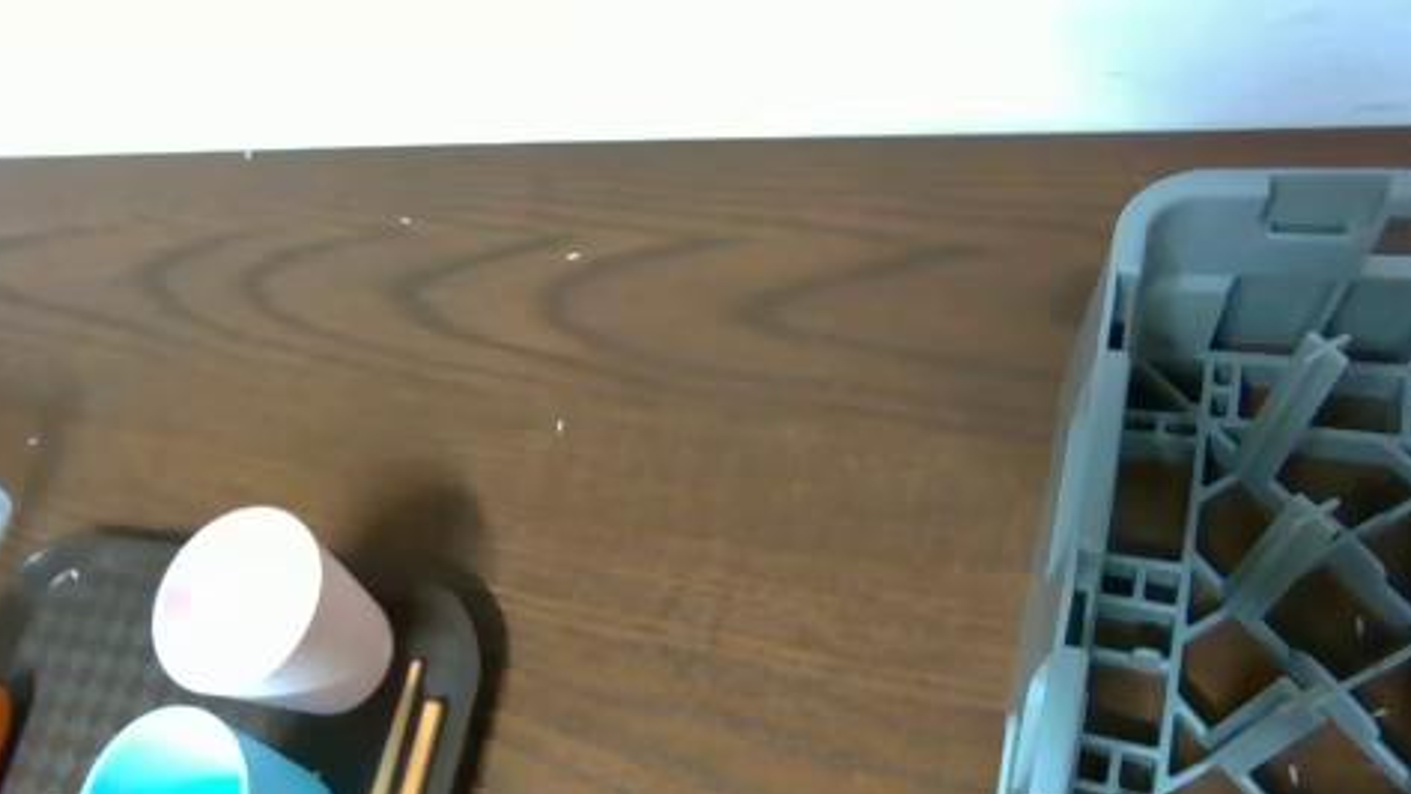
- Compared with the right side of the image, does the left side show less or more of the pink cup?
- More.
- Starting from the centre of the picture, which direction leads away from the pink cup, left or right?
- Right.
